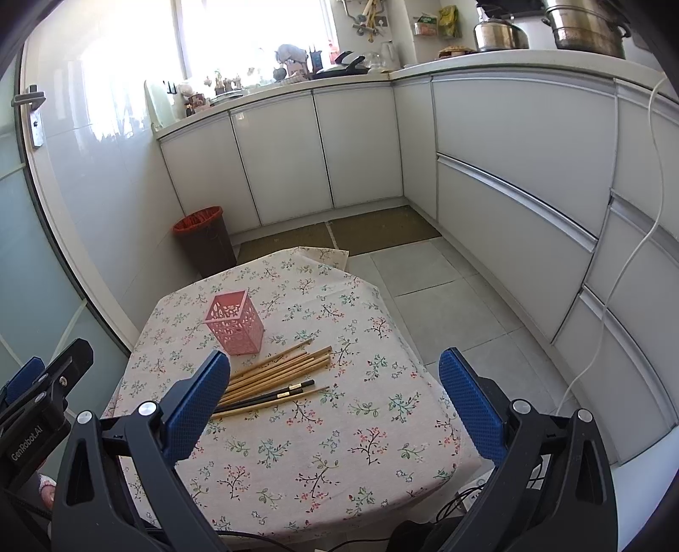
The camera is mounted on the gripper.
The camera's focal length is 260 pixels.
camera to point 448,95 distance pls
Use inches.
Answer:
25.9 in.
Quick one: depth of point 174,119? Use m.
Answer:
1.078 m.
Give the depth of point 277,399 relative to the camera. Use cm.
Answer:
37.8 cm.
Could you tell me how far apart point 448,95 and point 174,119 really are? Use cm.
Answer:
141.0 cm.
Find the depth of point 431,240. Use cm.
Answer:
115.0 cm.
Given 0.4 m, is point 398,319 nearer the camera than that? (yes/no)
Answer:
No.
